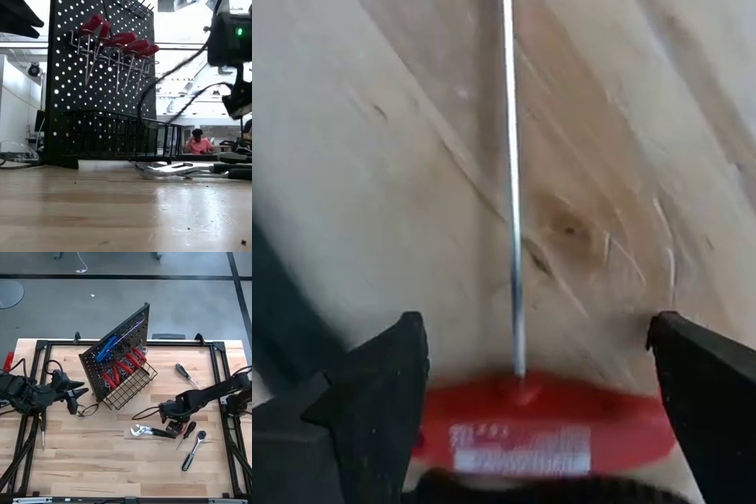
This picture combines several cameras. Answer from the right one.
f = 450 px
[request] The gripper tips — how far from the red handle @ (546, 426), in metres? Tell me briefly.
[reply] The distance from the fingertips to the red handle @ (546, 426) is 0.028 metres.
